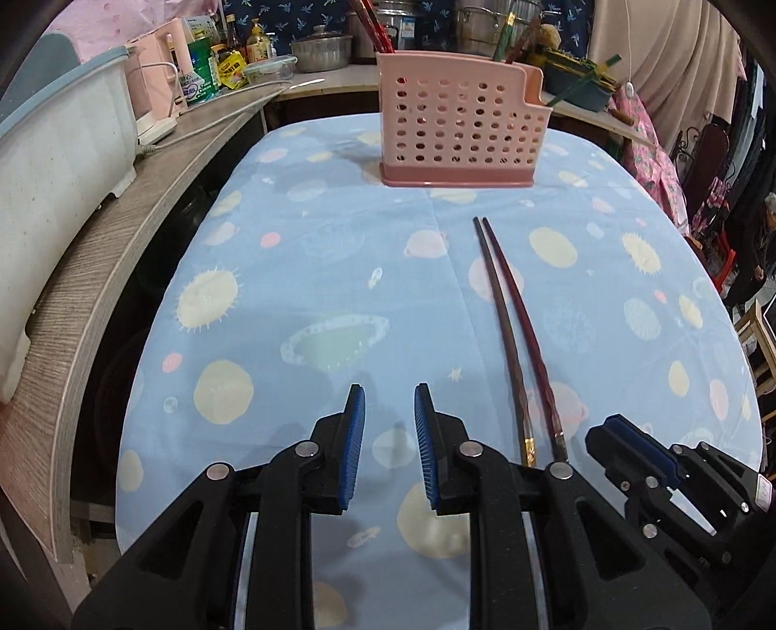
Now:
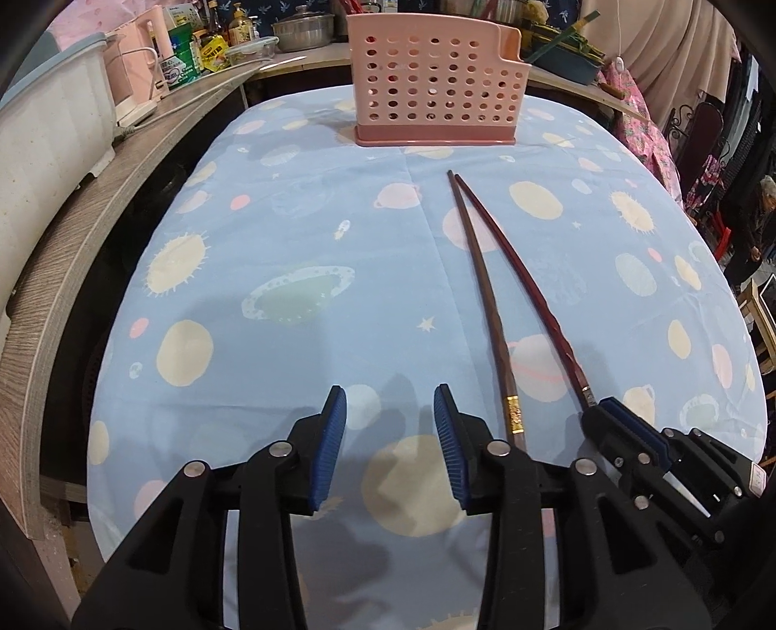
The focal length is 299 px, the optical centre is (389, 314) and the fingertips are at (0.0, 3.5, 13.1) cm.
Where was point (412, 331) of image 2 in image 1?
[442, 380]
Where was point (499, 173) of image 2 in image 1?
[520, 220]
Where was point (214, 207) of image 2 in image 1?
[243, 242]
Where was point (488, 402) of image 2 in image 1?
[507, 443]
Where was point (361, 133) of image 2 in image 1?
[387, 173]
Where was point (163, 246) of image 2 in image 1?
[192, 279]
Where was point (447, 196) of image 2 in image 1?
[473, 244]
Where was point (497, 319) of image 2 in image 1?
[518, 368]
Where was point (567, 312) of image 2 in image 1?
[578, 361]
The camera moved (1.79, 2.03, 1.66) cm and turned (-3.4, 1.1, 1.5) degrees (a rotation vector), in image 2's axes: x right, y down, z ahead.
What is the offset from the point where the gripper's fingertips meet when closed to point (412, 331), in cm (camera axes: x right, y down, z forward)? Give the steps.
Same point in image 1: (442, 380)
Lens distortion: too large to triangulate
Estimated depth ≈ 16.7 cm
Right of the camera = (x - centre x) × depth / focal length = (412 - 389) × 16.7 / 299 = 1.3 cm
Down from the camera = (y - centre y) × depth / focal length = (331 - 314) × 16.7 / 299 = 0.9 cm
Offset = (right, down, depth) - fingertips = (1.3, 0.9, 16.7) - (0.0, 3.5, 13.1) = (1.3, -2.6, 3.6) cm
Between the fingers? no
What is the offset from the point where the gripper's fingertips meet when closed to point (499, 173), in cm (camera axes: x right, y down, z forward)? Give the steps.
Same point in image 1: (520, 220)
Lens distortion: too large to triangulate
Estimated depth ≈ 24.7 cm
Right of the camera ≈ 10.5 cm
Down from the camera ≈ -13.3 cm
Offset = (right, down, depth) - fingertips = (10.5, -13.3, 24.7) - (0.0, 3.5, 13.1) = (10.5, -16.8, 11.6) cm
Between the fingers? no
